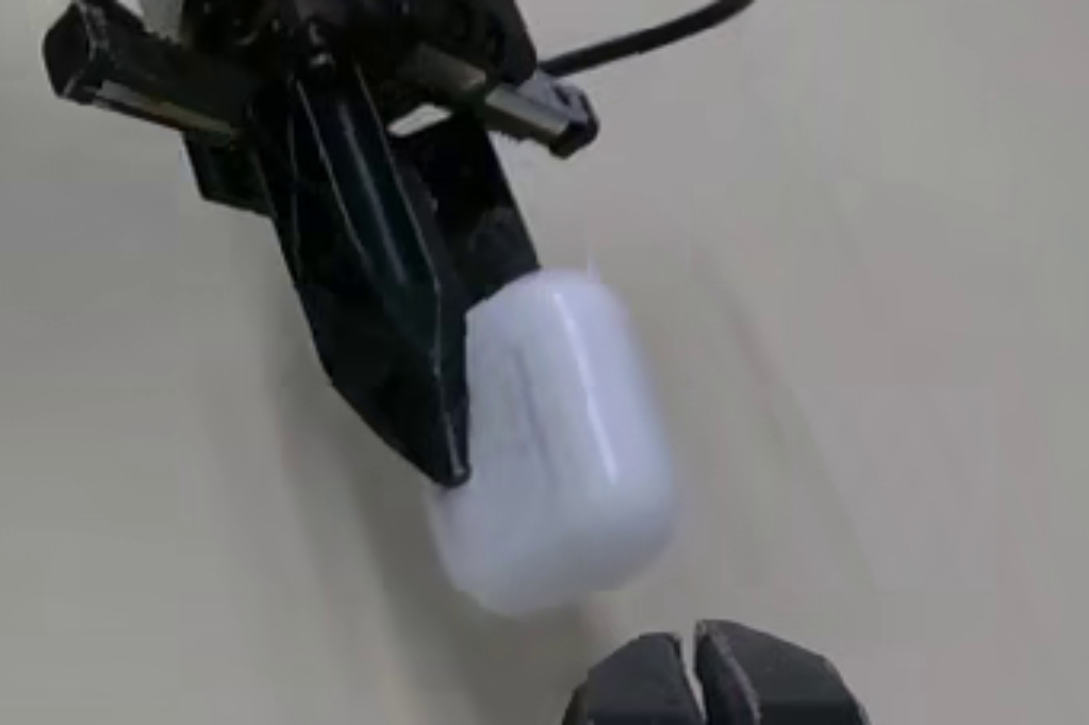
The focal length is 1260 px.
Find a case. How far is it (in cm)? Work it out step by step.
Position in the image: (554, 442)
Opposite edges: (495, 296), (581, 597)
Apparent size = sqrt((581 - 495)**2 + (597 - 296)**2) = 313 px
Real size ~ 5.0 cm
Depth = focal length * real size / apparent size = 1260 * 5.0 / 313 = 20.1 cm
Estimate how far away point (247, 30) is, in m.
0.21
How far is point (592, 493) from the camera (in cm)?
18.7
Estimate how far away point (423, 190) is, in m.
0.21
